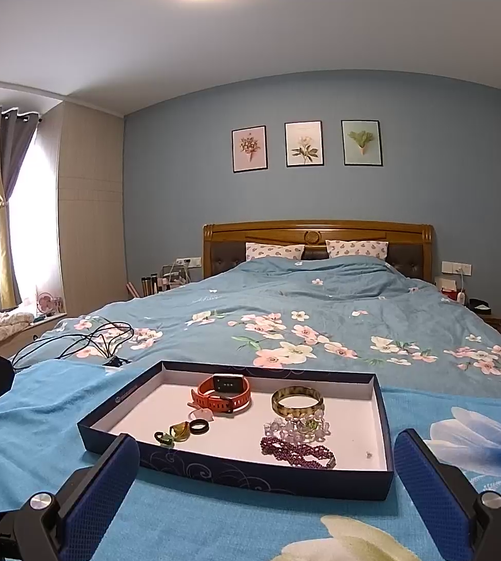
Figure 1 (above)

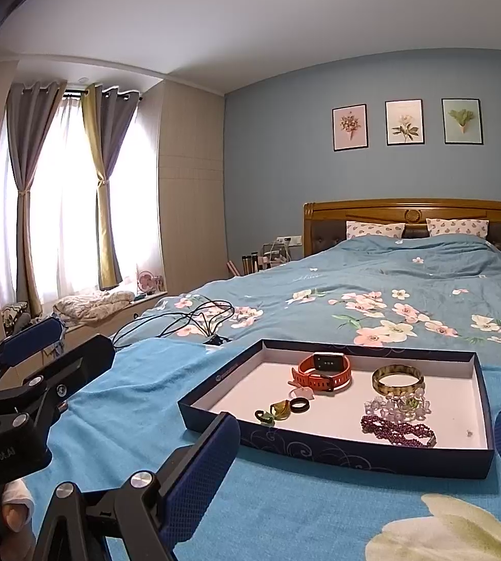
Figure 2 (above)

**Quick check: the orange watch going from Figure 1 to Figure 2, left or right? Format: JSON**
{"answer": "right"}

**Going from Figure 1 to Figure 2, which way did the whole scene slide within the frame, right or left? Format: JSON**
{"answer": "right"}

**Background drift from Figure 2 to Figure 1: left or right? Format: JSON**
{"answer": "left"}

